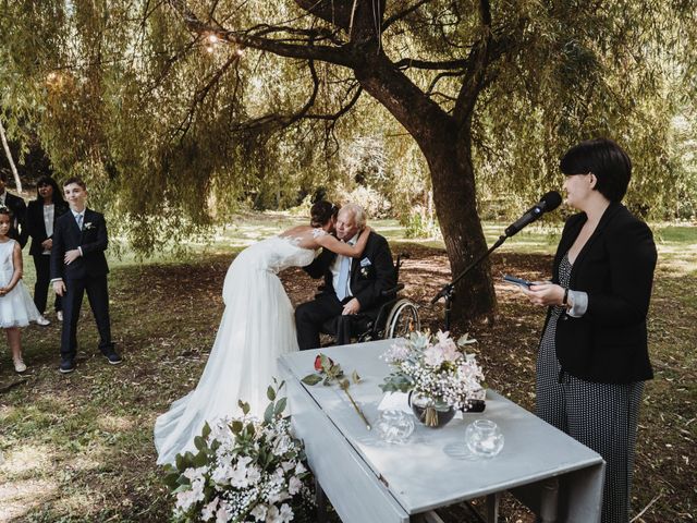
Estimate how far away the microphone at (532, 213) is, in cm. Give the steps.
Edge pixels: (504, 231), (561, 195)
Physical size parallel to the image plane ≈ 29.6 cm
Size in pixels = √((561 − 504)² + (231 − 195)²) = 67 px
Focal length ≈ 510 px
Distance from the camera = focal length × physical size / size in pixels = 510 × 29.6 / 67 = 225.3 cm
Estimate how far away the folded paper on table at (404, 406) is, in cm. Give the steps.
Edge pixels: (378, 404), (462, 413)
Physical size parallel to the image plane ≈ 35.3 cm
Size in pixels = √((462 − 378)² + (413 − 404)²) = 84 px
Distance from the camera = focal length × physical size / size in pixels = 510 × 35.3 / 84 = 214.3 cm
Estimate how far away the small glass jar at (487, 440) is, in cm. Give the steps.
Edge pixels: (465, 438), (504, 438)
Physical size parallel to the image plane ≈ 13.4 cm
Size in pixels = 504 − 465 = 39 px
Distance from the camera = focal length × physical size / size in pixels = 510 × 13.4 / 39 = 175.2 cm
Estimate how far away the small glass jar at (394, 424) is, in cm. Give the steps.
Edge pixels: (378, 426), (414, 426)
Physical size parallel to the image plane ≈ 13.5 cm
Size in pixels = 414 − 378 = 36 px
Distance from the camera = focal length × physical size / size in pixels = 510 × 13.5 / 36 = 191.2 cm
